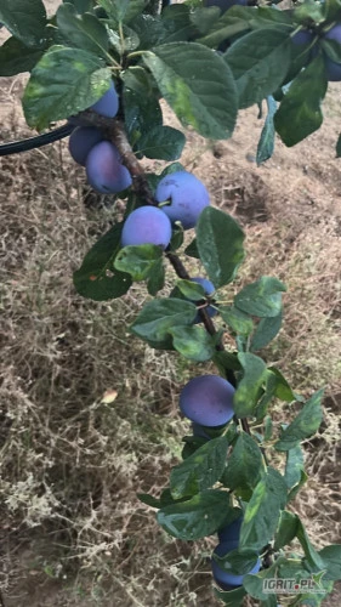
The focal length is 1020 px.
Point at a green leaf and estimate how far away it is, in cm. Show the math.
Position in the image: (195, 86)
Edge pixels: (163, 45), (232, 131)
Apparent size = √((232 - 163)² + (131 - 45)²) = 110 px
Physical size ≈ 8.0 cm
Distance = focal length × physical size / apparent size = 1020 × 8.0 / 110 = 74.2 cm
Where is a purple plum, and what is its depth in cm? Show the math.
Position in the image: (182, 198)
Edge pixels: (170, 174), (195, 222)
Apparent size = √((195 - 170)² + (222 - 174)²) = 54 px
Physical size ≈ 4.1 cm
Distance = focal length × physical size / apparent size = 1020 × 4.1 / 54 = 77.4 cm
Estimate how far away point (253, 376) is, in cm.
70.7
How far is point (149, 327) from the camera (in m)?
0.72
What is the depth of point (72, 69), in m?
0.73
